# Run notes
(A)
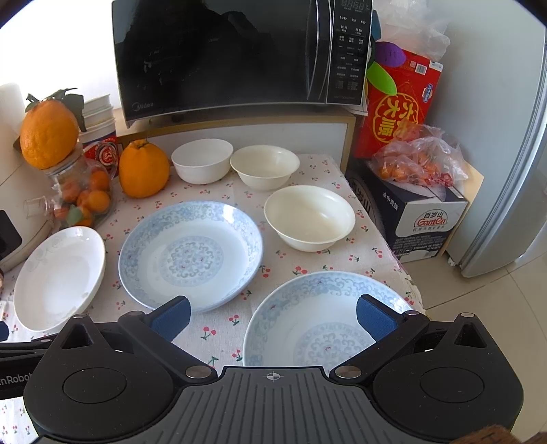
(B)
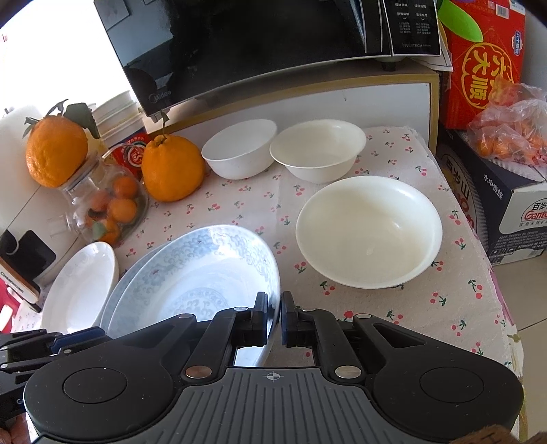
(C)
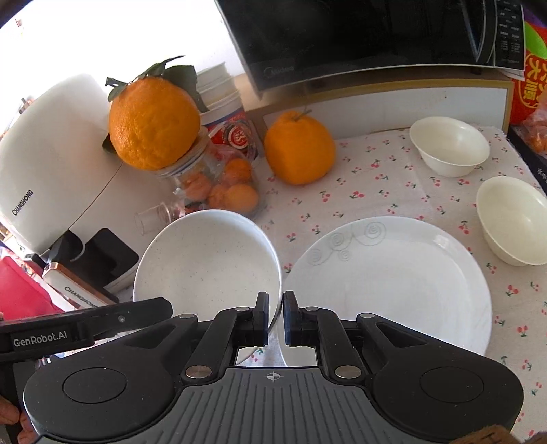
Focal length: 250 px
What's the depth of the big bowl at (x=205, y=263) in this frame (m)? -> about 0.181 meters
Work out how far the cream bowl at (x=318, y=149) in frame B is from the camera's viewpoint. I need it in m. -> about 0.320 meters
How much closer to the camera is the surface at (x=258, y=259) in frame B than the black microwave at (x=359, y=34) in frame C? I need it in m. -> 0.070 meters
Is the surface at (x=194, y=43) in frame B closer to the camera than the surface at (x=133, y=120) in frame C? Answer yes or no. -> no
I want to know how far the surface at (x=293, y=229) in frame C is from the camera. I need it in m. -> about 0.302 meters
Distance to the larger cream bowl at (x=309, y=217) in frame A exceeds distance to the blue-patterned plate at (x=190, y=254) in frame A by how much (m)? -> about 0.057 meters
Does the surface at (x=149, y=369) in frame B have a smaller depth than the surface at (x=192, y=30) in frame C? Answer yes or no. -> yes
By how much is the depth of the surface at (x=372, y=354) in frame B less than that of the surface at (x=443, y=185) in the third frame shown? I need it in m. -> 0.201 meters
